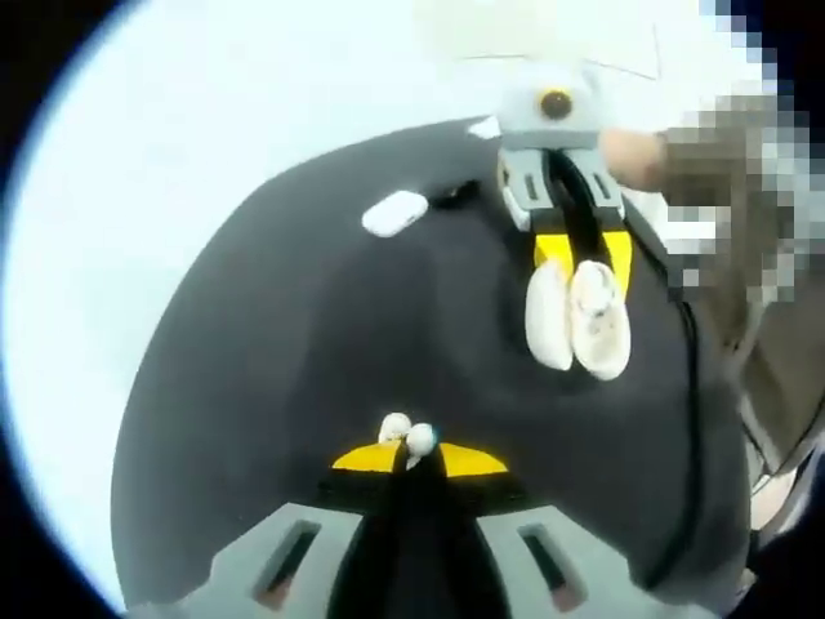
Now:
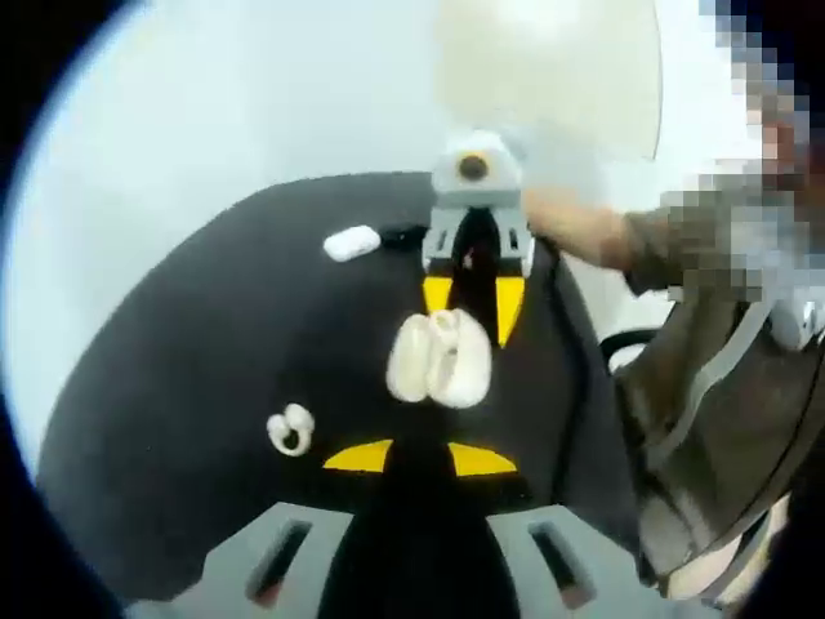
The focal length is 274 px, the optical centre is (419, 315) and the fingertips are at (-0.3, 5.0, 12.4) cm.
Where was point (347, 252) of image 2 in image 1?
[393, 224]
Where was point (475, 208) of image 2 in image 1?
[550, 150]
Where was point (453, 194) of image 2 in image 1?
[530, 134]
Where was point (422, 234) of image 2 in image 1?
[478, 186]
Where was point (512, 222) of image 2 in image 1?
[593, 166]
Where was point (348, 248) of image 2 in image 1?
[393, 219]
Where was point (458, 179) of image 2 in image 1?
[538, 118]
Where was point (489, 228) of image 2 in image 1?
[570, 174]
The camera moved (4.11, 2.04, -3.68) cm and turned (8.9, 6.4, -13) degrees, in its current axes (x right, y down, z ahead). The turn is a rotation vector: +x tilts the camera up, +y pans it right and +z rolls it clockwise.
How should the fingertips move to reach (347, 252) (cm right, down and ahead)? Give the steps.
In image 1: (393, 224)
Lens distortion: too large to triangulate
Depth by eye: about 27.2 cm
Right of the camera: about -7.5 cm
Down from the camera: about -6.6 cm
Offset = (right, down, depth) - fingertips = (-7.5, -6.6, 27.2) - (-0.3, 5.0, 12.4) = (-7.2, -11.6, 14.8) cm
Would the fingertips close on that exact spot? no
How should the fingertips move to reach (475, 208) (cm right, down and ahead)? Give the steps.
In image 1: (550, 150)
Lens distortion: too large to triangulate
Depth by eye: about 22.8 cm
Right of the camera: about 5.0 cm
Down from the camera: about -9.6 cm
Offset = (right, down, depth) - fingertips = (5.0, -9.6, 22.8) - (-0.3, 5.0, 12.4) = (5.3, -14.6, 10.4) cm
Would the fingertips close on that exact spot? no
